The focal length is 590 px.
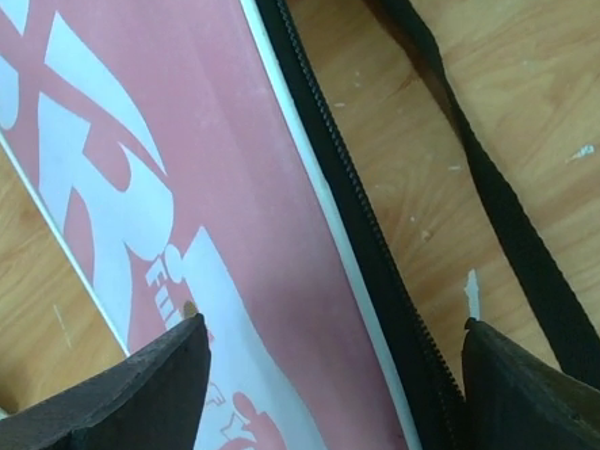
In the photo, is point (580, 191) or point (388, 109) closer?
point (580, 191)

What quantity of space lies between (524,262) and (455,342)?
1.54 inches

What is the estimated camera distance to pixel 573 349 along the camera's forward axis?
0.199m

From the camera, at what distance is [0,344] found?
0.302 m

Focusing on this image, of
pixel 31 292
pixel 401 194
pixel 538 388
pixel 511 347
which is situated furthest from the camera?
pixel 31 292

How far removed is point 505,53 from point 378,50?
1.96 inches

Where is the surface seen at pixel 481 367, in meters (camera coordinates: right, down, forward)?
(0.040, 0.032, 0.125)

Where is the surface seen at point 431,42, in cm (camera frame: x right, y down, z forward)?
(5.2, -7.1, 23.0)

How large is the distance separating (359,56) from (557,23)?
0.248 ft

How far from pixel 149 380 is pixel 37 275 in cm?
21.9

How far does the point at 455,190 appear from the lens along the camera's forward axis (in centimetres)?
22.1

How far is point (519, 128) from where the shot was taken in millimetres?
214

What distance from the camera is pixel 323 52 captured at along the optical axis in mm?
247

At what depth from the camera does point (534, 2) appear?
216 millimetres

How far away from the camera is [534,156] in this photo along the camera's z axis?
0.691ft

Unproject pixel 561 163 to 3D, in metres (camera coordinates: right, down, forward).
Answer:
(0.095, -0.022, 0.207)

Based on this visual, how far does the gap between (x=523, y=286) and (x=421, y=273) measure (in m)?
0.038

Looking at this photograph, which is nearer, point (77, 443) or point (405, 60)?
point (77, 443)

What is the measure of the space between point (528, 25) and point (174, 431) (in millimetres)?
188

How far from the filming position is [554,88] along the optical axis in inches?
8.27

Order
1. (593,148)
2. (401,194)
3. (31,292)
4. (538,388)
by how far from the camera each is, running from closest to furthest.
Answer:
1. (538,388)
2. (593,148)
3. (401,194)
4. (31,292)

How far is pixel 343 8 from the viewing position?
0.804 ft

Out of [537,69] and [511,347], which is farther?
[537,69]
